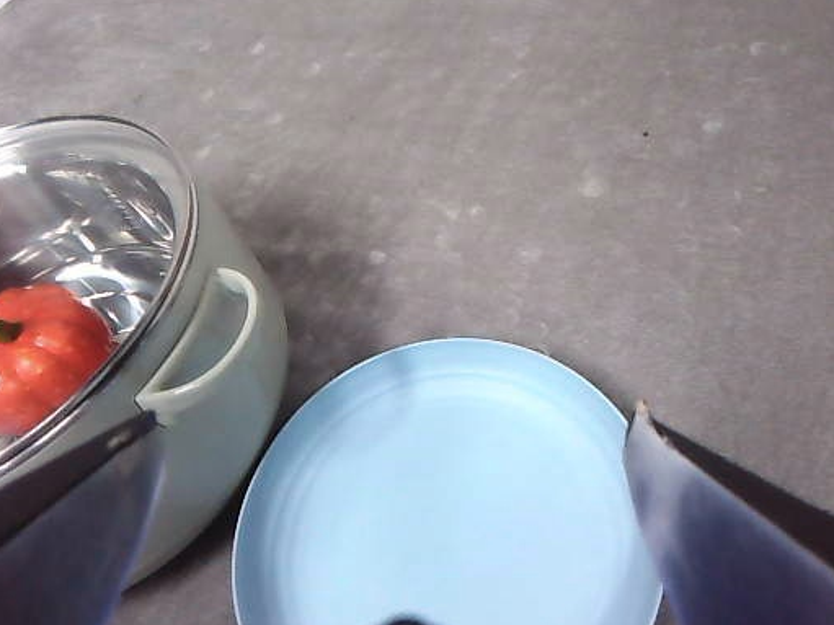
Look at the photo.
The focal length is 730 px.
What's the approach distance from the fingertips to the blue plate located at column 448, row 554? 6.4 in.
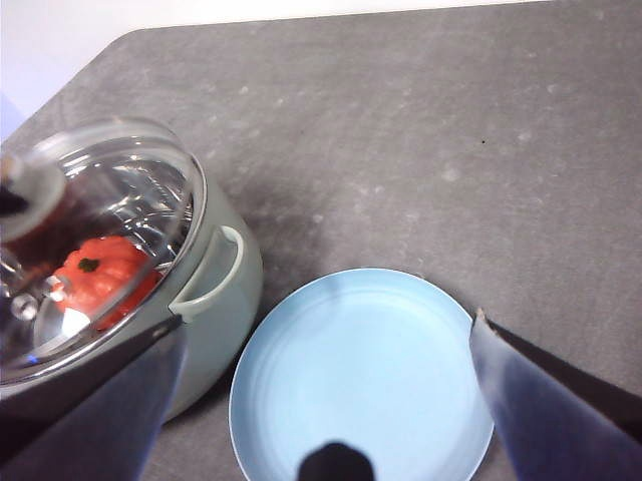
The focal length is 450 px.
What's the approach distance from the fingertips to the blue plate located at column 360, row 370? 7.2 in.
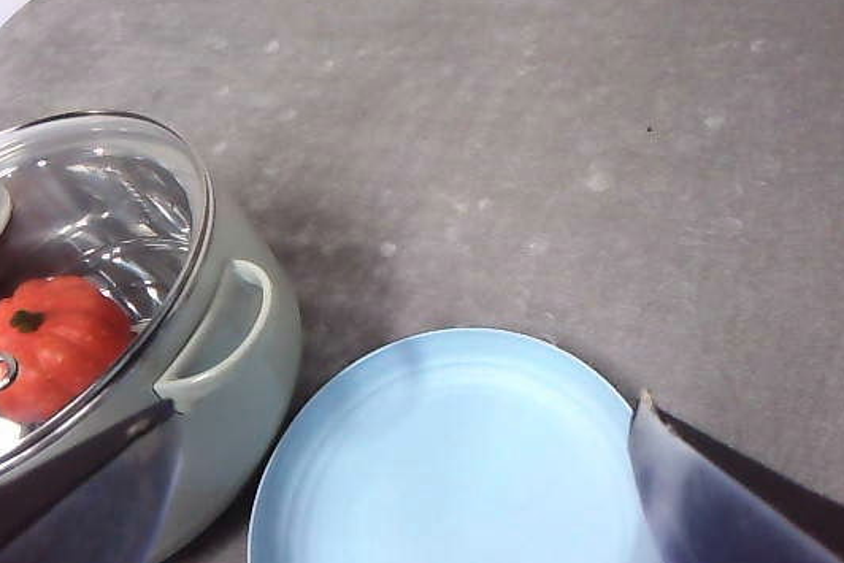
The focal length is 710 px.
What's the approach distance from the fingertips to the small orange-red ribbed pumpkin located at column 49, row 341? 8.2 in.
